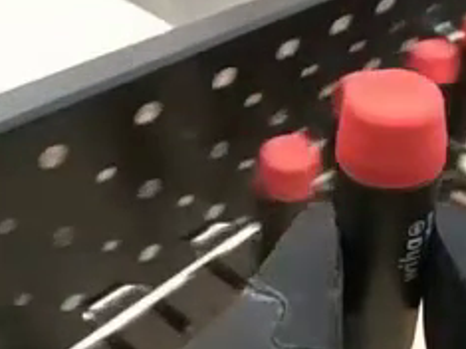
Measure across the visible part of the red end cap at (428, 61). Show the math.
True size: about 1.6 cm
Endpoints: (409, 61), (459, 61)
Size in the image = 459 - 409 = 50 px
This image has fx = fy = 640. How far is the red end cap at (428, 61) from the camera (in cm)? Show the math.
Distance from the camera = focal length * true size / size in the image = 640 * 1.6 / 50 = 20.5 cm
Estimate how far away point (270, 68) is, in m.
0.189
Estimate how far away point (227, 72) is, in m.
0.174
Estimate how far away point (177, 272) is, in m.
0.194
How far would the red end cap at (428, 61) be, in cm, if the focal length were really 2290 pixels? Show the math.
Distance from the camera = focal length * true size / size in the image = 2290 * 1.6 / 50 = 73.3 cm
